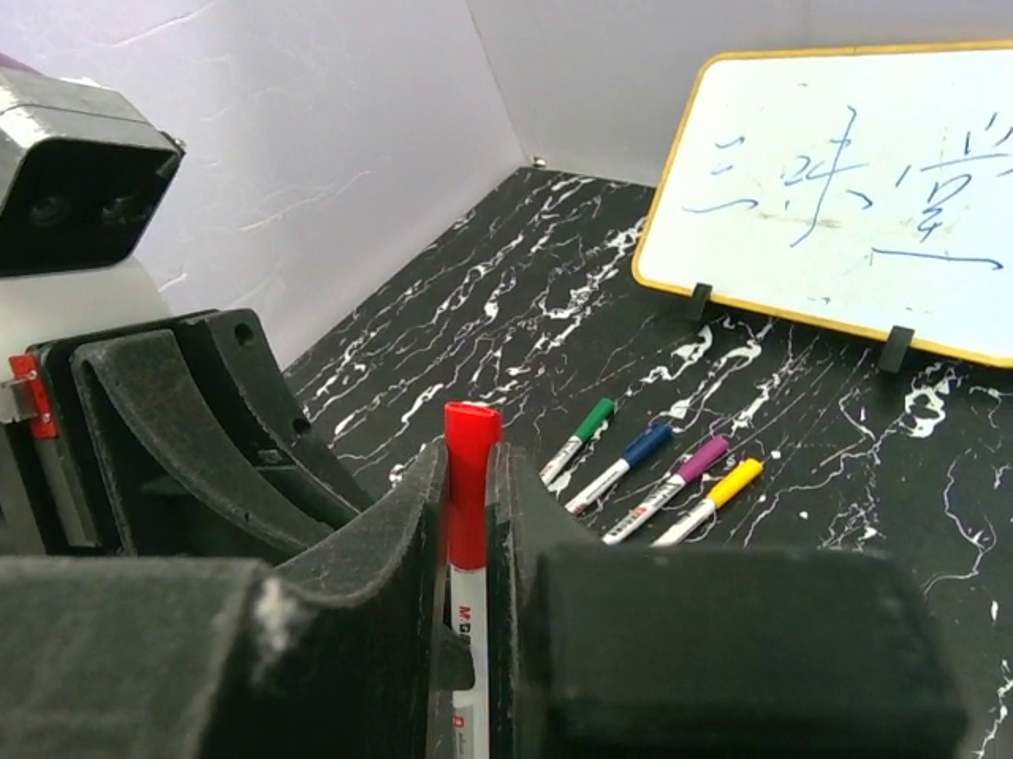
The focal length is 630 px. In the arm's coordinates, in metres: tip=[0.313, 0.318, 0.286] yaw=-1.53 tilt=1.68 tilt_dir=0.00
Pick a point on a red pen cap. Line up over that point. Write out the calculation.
Red pen cap: at (472, 427)
Spot straight below the gripper: (473, 455)
Offset right in the picture ≈ 0.002 m
Offset up in the picture ≈ 0.001 m
Picture right, in the arm's axes = (cos(yaw), sin(yaw)) = (cos(-1.53), sin(-1.53)) = (0.041, -0.999)
Picture up, in the arm's axes = (-sin(yaw), cos(yaw)) = (0.999, 0.041)
Move = offset right * picture right + offset up * picture up = 0.002 * (0.041, -0.999) + 0.001 * (0.999, 0.041) = (0.001, -0.002) m
Target = tip + move = (0.313, 0.318) + (0.001, -0.002) = (0.314, 0.316) m
Length of the move = sqrt(0.001^2 + (-0.002)^2) = 0.002 m
Already lined up (within 0.02 m)? 0.002 < 0.02, so yes
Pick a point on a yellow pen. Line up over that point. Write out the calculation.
Yellow pen: at (751, 467)
Spot straight below the gripper: (473, 455)
Offset right in the picture ≈ 0.090 m
Offset up in the picture ≈ 0.159 m
Picture right, in the arm's axes = (cos(yaw), sin(yaw)) = (cos(-1.53), sin(-1.53)) = (0.041, -0.999)
Picture up, in the arm's axes = (-sin(yaw), cos(yaw)) = (0.999, 0.041)
Move = offset right * picture right + offset up * picture up = 0.090 * (0.041, -0.999) + 0.159 * (0.999, 0.041) = (0.163, -0.083) m
Target = tip + move = (0.313, 0.318) + (0.163, -0.083) = (0.476, 0.235) m
Length of the move = sqrt(0.163^2 + (-0.083)^2) = 0.183 m
Already lined up (within 0.02 m)? 0.183 >= 0.02, so no
